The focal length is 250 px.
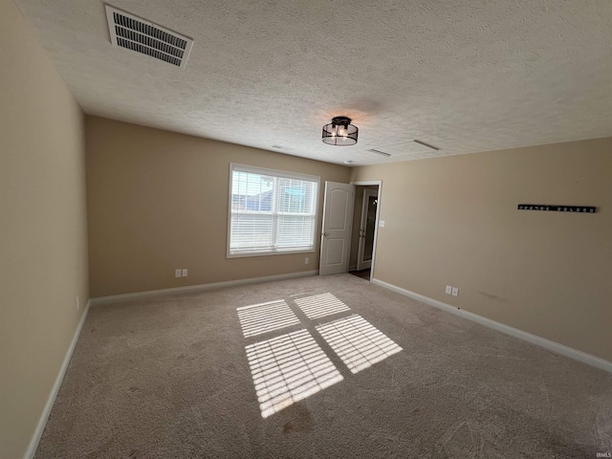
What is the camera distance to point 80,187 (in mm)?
2754

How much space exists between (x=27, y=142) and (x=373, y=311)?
3867 millimetres

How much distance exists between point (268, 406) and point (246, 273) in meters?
2.81

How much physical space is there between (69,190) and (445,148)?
441 cm

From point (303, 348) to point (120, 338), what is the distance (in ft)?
6.32

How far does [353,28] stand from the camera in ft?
4.15

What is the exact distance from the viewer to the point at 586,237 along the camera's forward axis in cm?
267

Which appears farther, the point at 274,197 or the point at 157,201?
the point at 274,197

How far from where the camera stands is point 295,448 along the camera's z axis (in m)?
1.54

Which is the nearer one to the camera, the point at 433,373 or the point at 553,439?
the point at 553,439

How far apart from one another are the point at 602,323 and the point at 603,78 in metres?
2.54

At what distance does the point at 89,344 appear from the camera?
244cm

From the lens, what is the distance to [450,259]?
12.7 feet

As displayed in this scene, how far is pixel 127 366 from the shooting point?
2164 millimetres

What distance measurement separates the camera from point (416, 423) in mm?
1768

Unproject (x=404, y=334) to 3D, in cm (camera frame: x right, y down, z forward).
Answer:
(121, 130, 304)

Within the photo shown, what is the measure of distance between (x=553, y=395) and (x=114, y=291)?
16.4 ft

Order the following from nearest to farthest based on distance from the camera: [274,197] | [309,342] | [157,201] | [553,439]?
[553,439] < [309,342] < [157,201] < [274,197]

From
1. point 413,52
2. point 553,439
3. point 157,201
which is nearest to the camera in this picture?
point 413,52

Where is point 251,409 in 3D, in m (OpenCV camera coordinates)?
(-0.40, 1.32, 1.80)

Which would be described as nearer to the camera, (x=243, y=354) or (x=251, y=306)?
(x=243, y=354)

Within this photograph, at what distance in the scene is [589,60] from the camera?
137cm

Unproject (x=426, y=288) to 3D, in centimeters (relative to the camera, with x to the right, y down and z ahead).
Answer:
(204, 99, 414)
